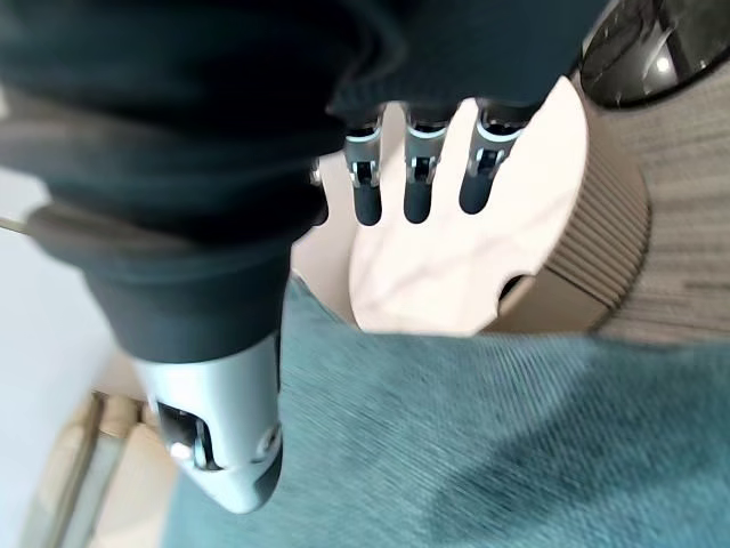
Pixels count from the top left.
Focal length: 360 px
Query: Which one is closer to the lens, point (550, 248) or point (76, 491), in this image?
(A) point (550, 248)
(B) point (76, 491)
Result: A
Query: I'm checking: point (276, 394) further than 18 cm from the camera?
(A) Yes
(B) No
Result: B
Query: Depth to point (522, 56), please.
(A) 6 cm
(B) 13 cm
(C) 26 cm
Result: A
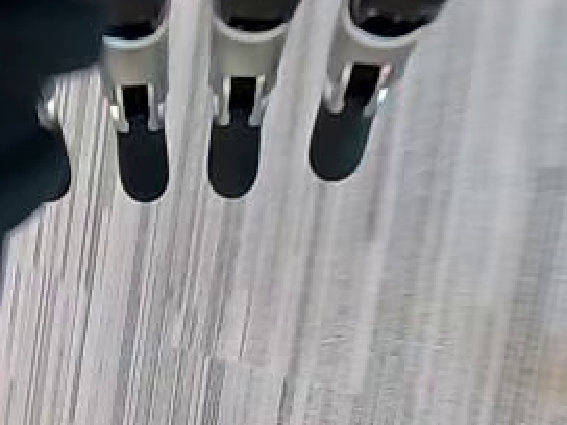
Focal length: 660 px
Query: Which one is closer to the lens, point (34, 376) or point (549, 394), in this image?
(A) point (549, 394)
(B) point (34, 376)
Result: A
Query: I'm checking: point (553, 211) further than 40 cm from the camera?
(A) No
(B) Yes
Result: B
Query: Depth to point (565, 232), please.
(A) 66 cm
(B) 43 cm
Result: A
